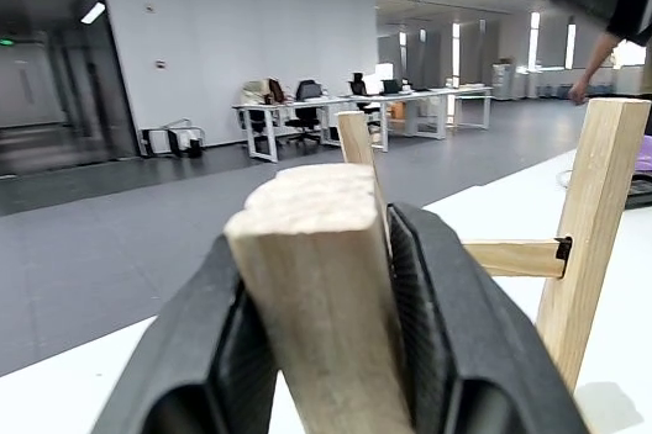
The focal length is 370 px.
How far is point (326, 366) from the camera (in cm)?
7.1
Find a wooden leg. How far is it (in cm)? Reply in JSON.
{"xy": [311, 259], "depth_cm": 6.3}
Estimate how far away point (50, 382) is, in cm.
33.7
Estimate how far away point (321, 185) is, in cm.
7.9
